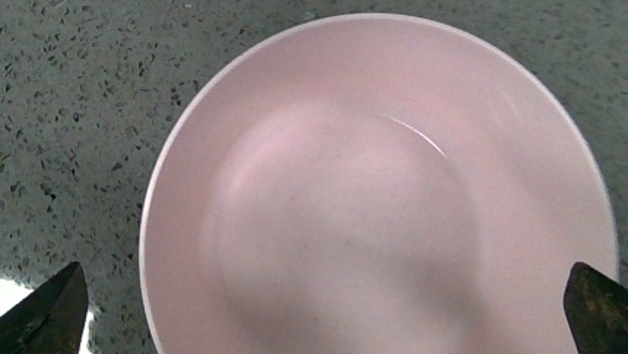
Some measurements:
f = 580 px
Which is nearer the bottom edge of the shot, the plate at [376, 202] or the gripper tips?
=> The gripper tips are nearer the bottom of the shot than the plate at [376, 202].
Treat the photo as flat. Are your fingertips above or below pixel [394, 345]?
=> In the photo, the fingertips are above pixel [394, 345].
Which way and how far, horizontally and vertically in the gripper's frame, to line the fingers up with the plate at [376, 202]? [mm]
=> Move 26 mm to the right and 39 mm down.
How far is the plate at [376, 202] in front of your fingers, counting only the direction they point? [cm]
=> About 7.7 cm.
